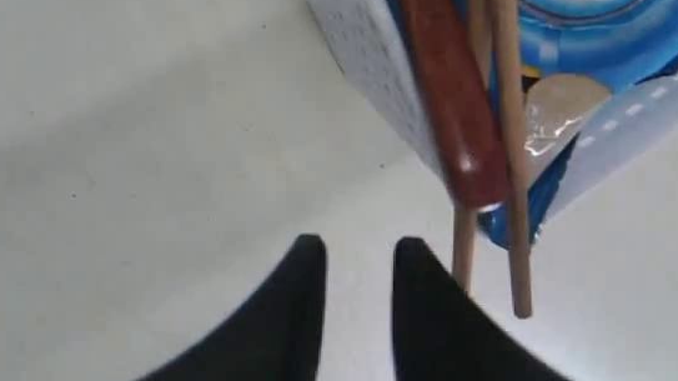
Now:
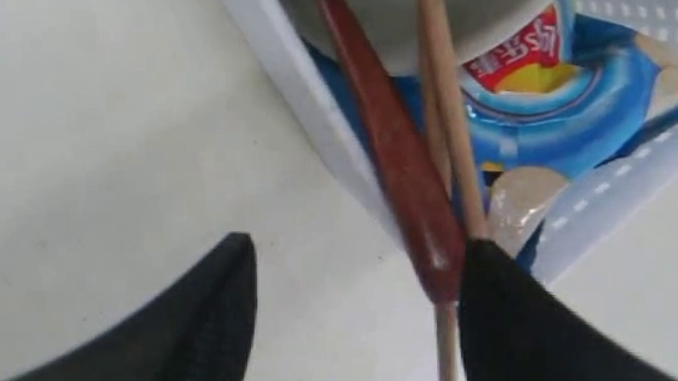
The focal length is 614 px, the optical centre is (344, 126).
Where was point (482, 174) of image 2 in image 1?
[520, 76]
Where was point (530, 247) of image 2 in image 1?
[560, 162]
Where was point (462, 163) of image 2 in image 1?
[507, 55]
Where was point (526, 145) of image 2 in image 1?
[567, 51]
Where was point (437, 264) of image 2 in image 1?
[466, 166]
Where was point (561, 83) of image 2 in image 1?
out of view
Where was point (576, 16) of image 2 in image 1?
out of view
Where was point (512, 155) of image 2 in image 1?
[552, 60]
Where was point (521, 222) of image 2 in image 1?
[555, 134]
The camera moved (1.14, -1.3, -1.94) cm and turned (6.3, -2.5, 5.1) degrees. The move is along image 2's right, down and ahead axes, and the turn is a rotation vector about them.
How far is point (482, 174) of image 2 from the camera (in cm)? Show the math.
Same point in image 1: (520, 76)
Lens distortion: small
Without the rotation = (520, 76) rotated by (-6.3, 2.5, -5.1) degrees = (546, 127)
Parallax in x = 546 − 482 = 64 px
Pixels from centre = 546 − 344 = 202 px
Depth = (focal length × move right − pixels from centre × move ahead) / parallax = (614 × 1.14 − 202 × (-1.94)) / 64 = (699.96 − (-391.88)) / 64 = 1091.84 / 64 = 17.1 cm
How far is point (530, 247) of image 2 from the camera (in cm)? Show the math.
Same point in image 1: (560, 162)
Lens distortion: small
Without the rotation = (560, 162) rotated by (-6.3, 2.5, -5.1) degrees = (599, 210)
Parallax in x = 599 − 530 = 69 px
Pixels from centre = 599 − 344 = 255 px
Depth = (focal length × move right − pixels from centre × move ahead) / parallax = (614 × 1.14 − 255 × (-1.94)) / 69 = (699.96 − (-494.7)) / 69 = 1194.66 / 69 = 17.3 cm
